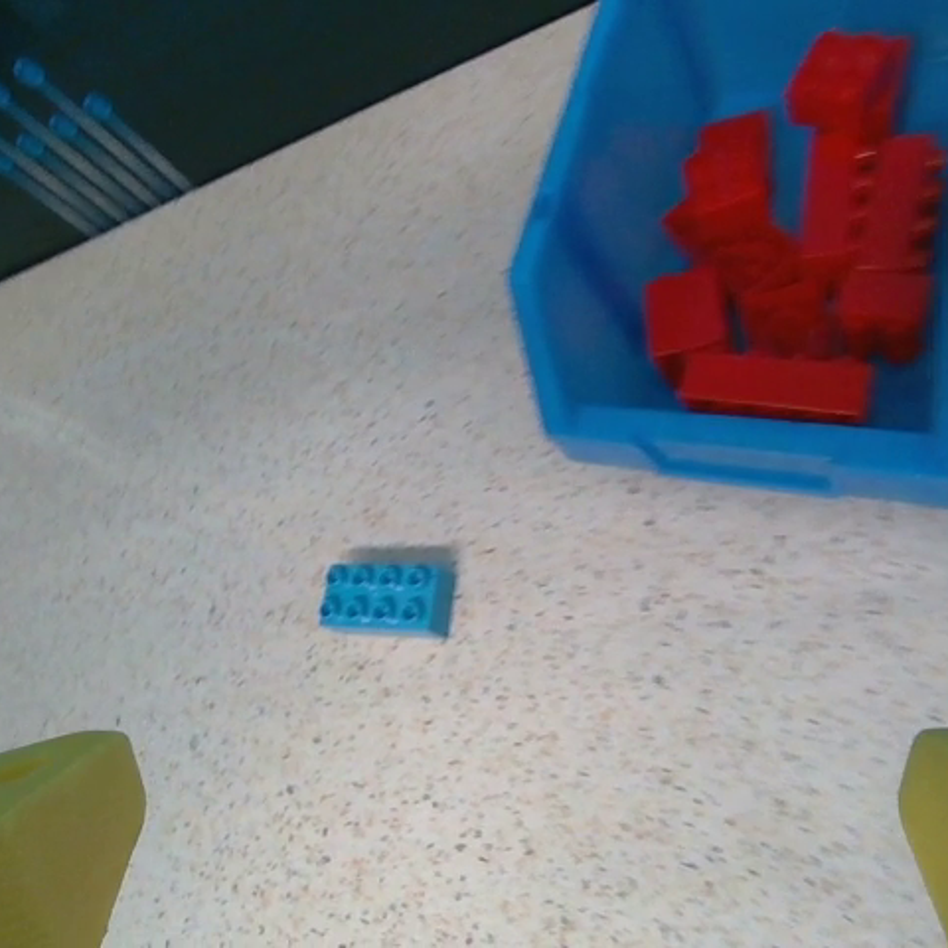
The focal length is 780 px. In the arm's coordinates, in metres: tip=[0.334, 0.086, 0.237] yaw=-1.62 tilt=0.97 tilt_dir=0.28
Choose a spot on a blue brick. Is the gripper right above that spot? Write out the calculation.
Blue brick: pixel (390, 595)
Spot straight below the gripper: (787, 817)
Gap right in the image: about -0.161 m
Gap up in the image: about 0.099 m
Image right, in the arm's axes = (cos(yaw), sin(yaw)) = (cos(-1.62), sin(-1.62)) = (-0.049, -0.999)
Image up, in the arm's axes = (-sin(yaw), cos(yaw)) = (0.999, -0.049)
Move = gap right * image right + gap up * image up = -0.161 * (-0.049, -0.999) + 0.099 * (0.999, -0.049) = (0.107, 0.156) m
Target = tip + move = (0.334, 0.086) + (0.107, 0.156) = (0.441, 0.242) m
Distance to move = sqrt(0.107^2 + 0.156^2) = 0.189 m
Lined up (within 0.02 m)? 0.189 >= 0.02, so no
